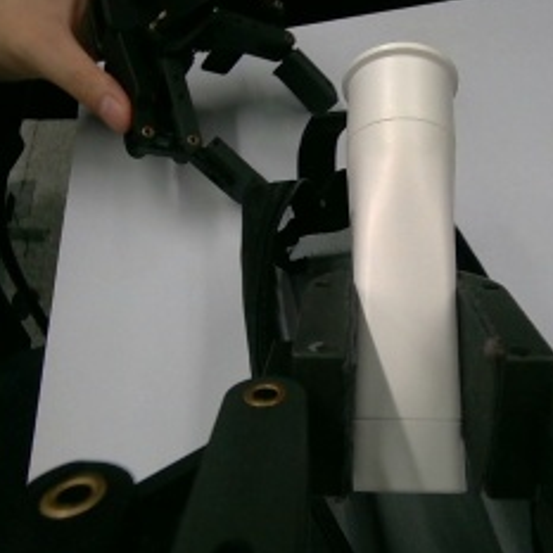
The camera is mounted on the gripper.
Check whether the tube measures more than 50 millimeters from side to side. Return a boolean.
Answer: False
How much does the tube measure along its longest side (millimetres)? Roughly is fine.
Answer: 91 millimeters.
